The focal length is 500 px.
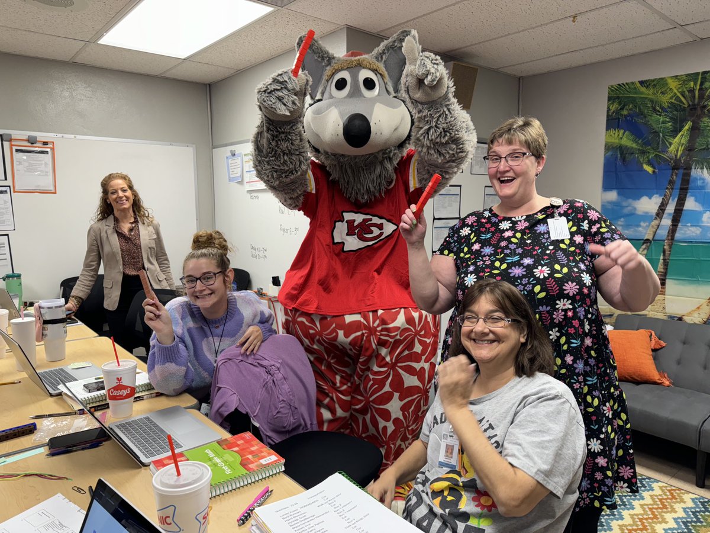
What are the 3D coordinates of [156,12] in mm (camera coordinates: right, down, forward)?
(-1028, -1312, 2584)

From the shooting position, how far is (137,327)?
8.16ft

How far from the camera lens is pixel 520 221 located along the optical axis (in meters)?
1.40

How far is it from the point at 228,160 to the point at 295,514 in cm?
339

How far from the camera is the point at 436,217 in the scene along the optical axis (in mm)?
3438

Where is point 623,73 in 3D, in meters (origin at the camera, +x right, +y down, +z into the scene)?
(1.80, -1.29, 3.35)

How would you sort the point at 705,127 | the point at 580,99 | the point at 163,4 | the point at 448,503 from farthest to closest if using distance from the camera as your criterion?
the point at 580,99 → the point at 705,127 → the point at 163,4 → the point at 448,503

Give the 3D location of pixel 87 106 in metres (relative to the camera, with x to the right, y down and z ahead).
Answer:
(-1.89, -1.13, 3.54)

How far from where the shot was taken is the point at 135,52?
317cm

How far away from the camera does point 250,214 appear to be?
12.4 feet

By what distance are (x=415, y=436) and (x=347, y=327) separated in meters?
0.48

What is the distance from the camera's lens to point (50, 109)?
3.40 meters

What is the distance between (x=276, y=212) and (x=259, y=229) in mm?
275

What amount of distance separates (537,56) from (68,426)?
3.36 metres

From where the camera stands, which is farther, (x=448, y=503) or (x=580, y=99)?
(x=580, y=99)

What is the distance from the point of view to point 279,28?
2744 millimetres

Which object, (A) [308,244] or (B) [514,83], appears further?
(B) [514,83]

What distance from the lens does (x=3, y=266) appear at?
3.35 metres

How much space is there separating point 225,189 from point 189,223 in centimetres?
42

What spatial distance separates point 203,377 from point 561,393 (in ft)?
3.76

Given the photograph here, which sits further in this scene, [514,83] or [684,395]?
[514,83]

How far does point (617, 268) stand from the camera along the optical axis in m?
1.35

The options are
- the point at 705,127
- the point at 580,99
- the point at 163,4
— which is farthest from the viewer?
the point at 580,99
